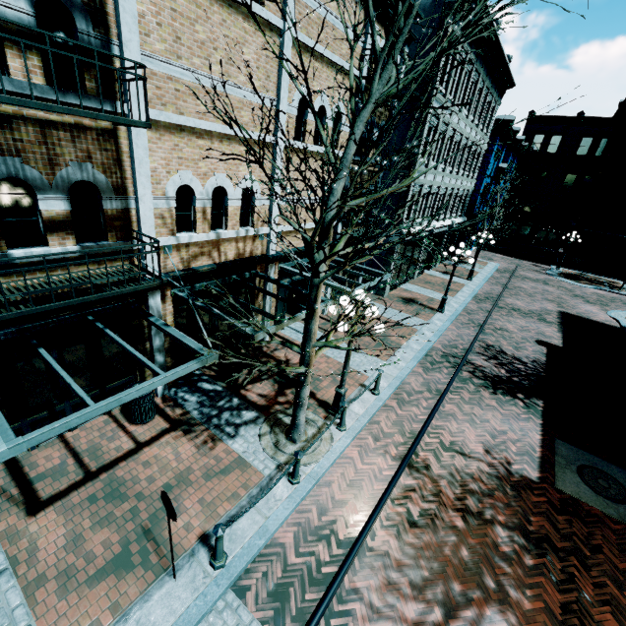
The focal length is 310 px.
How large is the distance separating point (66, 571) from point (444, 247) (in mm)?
27389

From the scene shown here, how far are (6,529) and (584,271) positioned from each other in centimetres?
4175

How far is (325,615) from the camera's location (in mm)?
4936

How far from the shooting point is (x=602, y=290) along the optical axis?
2597 cm

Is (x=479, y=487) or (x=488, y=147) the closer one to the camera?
(x=479, y=487)

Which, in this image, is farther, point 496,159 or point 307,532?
point 496,159

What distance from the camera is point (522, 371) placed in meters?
12.5

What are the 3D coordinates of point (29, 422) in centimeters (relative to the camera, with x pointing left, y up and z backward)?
(580, -224, -642)

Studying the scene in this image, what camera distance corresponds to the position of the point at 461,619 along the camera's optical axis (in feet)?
16.8

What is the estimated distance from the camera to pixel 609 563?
6221mm

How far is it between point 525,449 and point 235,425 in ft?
25.9

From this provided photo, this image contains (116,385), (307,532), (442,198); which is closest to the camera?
(307,532)

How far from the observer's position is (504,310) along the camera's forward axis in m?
18.6

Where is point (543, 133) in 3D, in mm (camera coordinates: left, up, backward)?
(-28153, 21907, -38476)

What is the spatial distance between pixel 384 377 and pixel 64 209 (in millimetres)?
9426

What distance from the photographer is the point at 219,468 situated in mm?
6862

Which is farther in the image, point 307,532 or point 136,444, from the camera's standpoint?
point 136,444

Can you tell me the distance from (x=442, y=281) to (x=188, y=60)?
19.6m

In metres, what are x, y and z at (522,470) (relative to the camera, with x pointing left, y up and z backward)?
(-5.30, -4.01, -8.02)

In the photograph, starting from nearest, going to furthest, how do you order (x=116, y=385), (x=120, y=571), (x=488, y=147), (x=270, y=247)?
(x=120, y=571) < (x=116, y=385) < (x=270, y=247) < (x=488, y=147)

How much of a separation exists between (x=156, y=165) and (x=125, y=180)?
0.72m

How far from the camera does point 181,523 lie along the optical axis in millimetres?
5756

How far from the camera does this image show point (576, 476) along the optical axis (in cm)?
805
